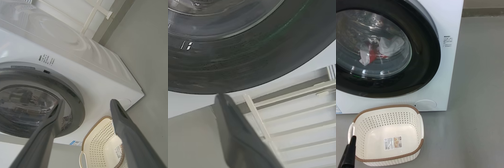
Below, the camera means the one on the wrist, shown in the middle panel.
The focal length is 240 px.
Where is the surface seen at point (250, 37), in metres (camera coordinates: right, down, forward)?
(-0.002, -0.074, 0.411)

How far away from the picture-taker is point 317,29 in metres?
0.397

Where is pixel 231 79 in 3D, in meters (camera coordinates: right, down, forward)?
(-0.035, -0.007, 0.430)

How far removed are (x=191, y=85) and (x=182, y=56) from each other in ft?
0.178

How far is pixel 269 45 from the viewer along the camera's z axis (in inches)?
16.22

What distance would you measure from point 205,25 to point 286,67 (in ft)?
0.508

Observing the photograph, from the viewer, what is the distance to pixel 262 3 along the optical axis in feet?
1.370

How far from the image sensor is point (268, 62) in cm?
42.4

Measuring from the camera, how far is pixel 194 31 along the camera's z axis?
0.438 meters

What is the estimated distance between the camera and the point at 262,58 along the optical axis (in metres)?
0.420

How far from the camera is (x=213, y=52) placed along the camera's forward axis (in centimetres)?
41.3

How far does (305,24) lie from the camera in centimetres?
39.5

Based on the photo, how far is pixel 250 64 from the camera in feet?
1.386

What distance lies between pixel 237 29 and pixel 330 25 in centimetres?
13.6

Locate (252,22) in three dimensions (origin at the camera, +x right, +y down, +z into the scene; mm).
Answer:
(1, -102, 421)
